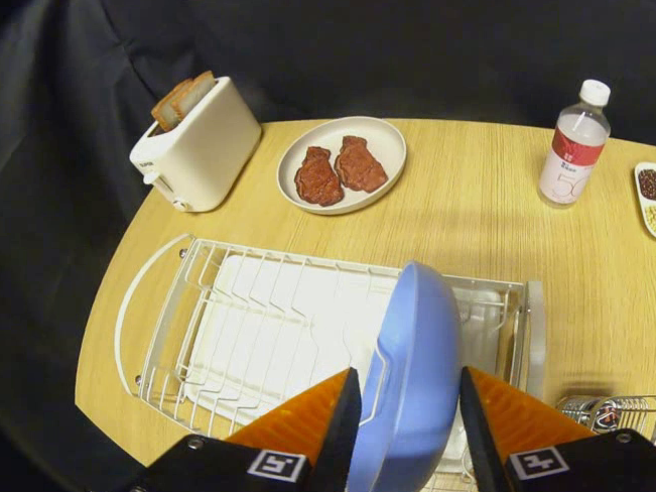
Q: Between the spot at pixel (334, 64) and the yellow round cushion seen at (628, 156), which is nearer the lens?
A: Not in the image.
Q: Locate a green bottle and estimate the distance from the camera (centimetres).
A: Not visible.
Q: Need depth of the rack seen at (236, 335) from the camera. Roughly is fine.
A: About 39 cm.
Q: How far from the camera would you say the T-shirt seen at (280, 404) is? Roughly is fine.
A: Can't see any T-shirt.
